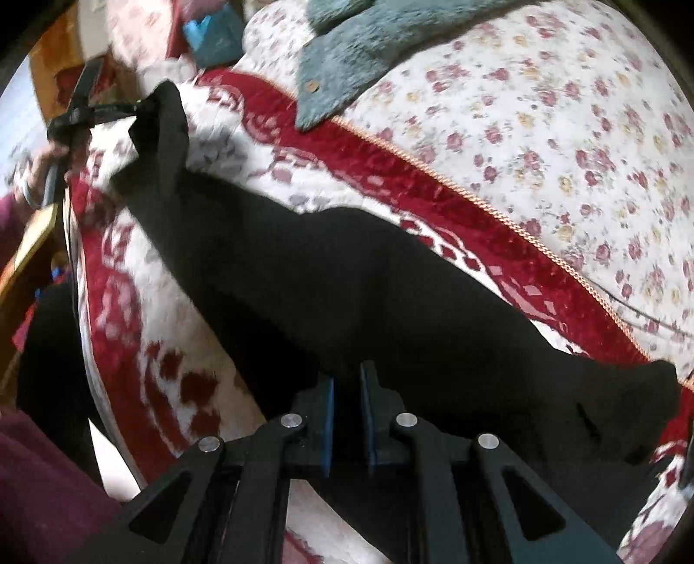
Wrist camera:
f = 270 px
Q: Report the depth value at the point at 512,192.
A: 29.1 centimeters.
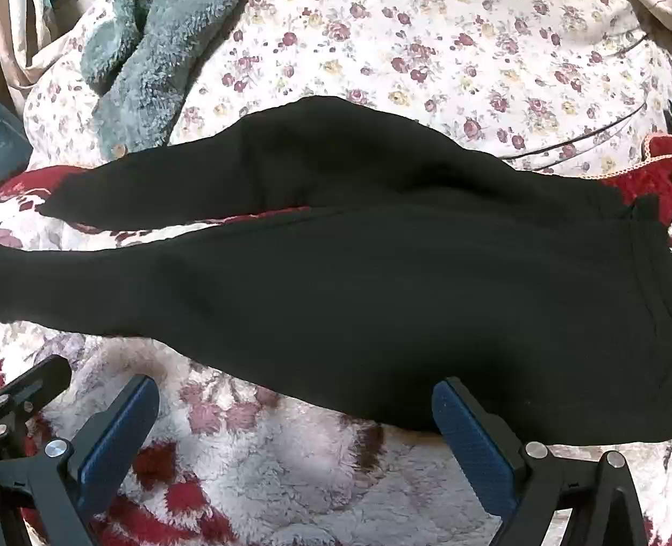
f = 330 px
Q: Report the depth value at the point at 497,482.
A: 6.6 centimeters.
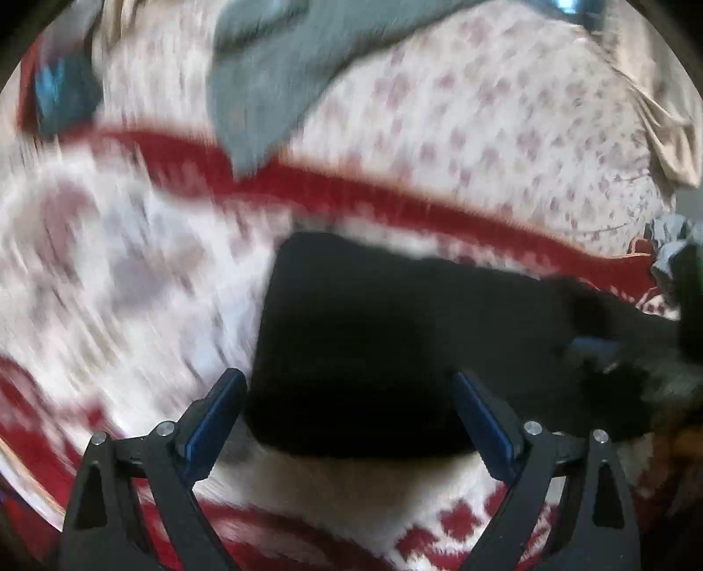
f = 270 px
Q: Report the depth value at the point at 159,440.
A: 6.1 centimeters.
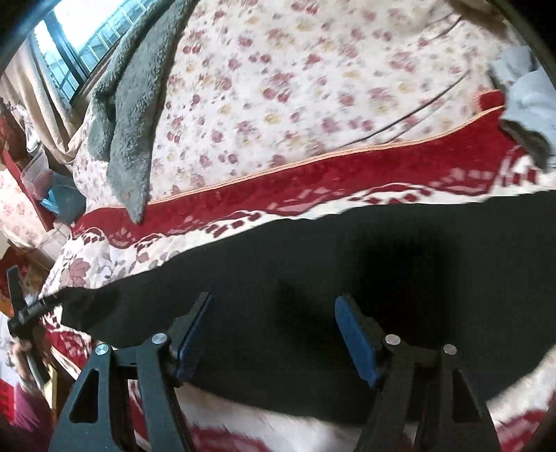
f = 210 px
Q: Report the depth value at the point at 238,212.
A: 38.5 centimeters.
